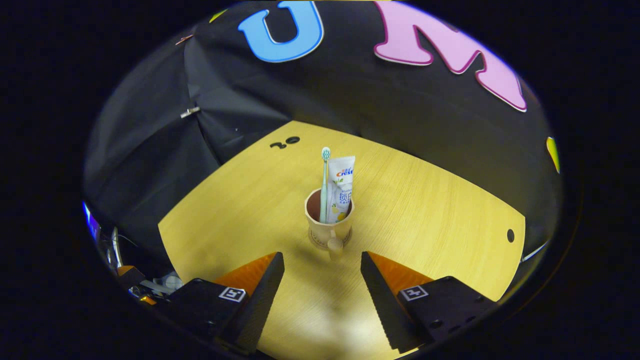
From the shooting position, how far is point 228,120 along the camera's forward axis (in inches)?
27.38

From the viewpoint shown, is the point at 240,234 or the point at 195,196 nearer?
the point at 240,234

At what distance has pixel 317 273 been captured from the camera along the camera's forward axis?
0.245 meters

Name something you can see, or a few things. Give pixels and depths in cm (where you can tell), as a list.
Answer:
- pale green toothbrush (325,175)
- tabletop (430,200): 33.2 cm
- white toothpaste tube (343,185)
- round coaster (316,243): 29.0 cm

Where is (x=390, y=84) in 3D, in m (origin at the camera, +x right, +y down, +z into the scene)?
(0.170, -0.275, 0.293)

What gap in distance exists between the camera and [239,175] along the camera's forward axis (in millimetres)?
469

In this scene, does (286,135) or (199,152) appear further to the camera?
(199,152)

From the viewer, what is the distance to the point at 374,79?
0.302 metres

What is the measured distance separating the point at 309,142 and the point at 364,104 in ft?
0.829

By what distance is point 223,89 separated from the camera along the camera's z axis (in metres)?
0.546

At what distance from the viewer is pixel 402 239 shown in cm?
27.4

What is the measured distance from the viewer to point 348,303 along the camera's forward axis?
0.195 metres

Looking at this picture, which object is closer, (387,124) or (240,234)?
(240,234)

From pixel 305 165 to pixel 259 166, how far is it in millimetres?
156

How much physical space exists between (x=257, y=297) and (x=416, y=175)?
0.465 metres

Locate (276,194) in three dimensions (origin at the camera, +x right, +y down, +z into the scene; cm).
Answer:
(-11.3, 2.9, 39.5)

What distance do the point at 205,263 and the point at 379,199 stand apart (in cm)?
44.7

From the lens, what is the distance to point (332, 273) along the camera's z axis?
0.242 metres
